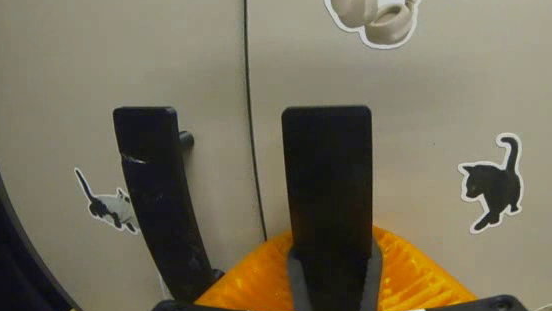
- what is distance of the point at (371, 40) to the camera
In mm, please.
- 122 mm
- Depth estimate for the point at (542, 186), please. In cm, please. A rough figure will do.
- 13 cm
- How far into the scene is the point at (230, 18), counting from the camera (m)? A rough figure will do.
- 0.13 m
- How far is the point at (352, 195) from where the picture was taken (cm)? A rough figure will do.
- 11 cm
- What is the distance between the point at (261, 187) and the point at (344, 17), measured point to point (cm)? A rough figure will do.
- 10 cm
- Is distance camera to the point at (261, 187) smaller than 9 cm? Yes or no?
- No
